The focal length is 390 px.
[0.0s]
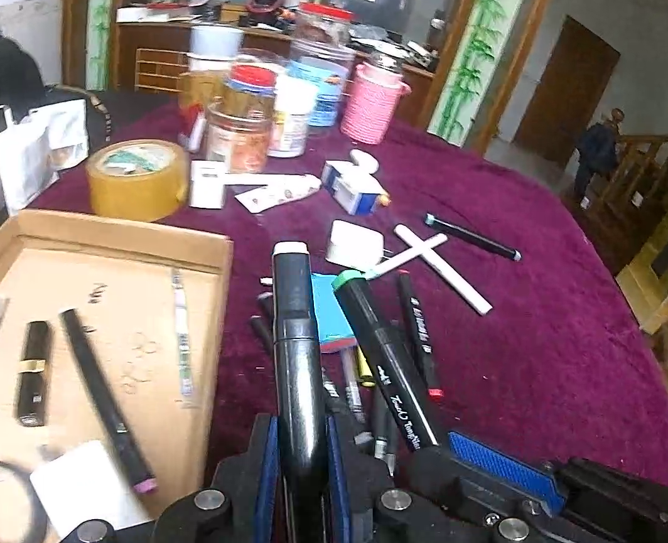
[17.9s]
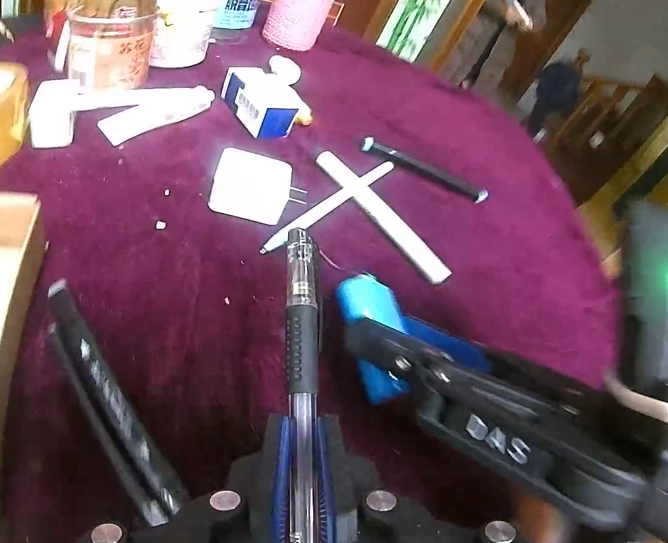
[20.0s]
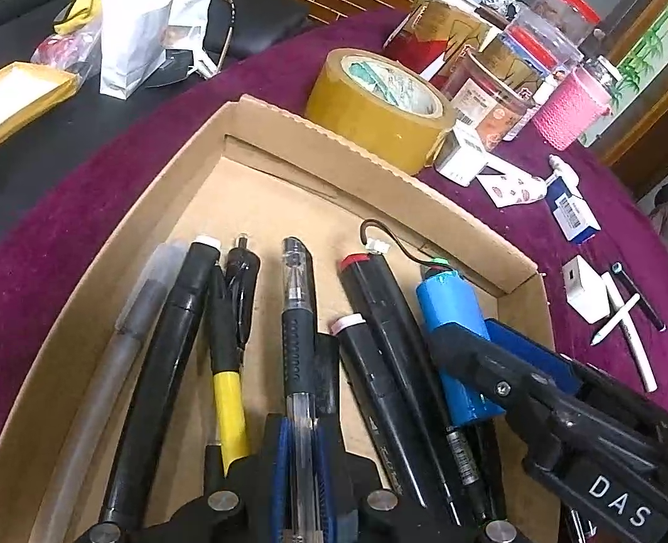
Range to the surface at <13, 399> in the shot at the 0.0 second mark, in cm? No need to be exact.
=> 17 cm
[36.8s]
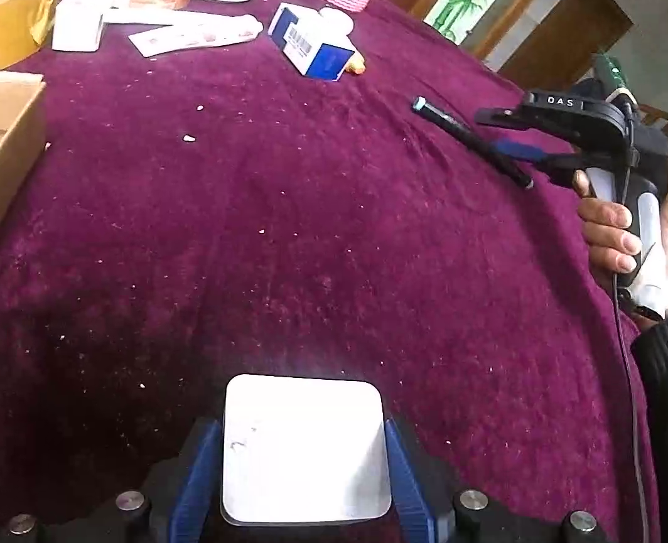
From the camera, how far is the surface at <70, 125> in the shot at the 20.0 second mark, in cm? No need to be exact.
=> 57 cm
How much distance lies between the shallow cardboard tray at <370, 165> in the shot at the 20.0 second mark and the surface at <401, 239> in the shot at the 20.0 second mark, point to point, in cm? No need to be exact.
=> 5 cm
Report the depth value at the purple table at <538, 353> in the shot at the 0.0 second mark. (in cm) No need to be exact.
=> 38 cm
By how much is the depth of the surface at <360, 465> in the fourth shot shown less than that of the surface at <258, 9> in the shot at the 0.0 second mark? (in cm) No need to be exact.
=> 103 cm
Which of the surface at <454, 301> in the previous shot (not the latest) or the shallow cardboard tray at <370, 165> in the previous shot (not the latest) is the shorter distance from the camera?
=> The surface at <454, 301> in the previous shot (not the latest)
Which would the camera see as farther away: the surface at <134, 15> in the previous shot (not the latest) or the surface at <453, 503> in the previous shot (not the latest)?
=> The surface at <134, 15> in the previous shot (not the latest)
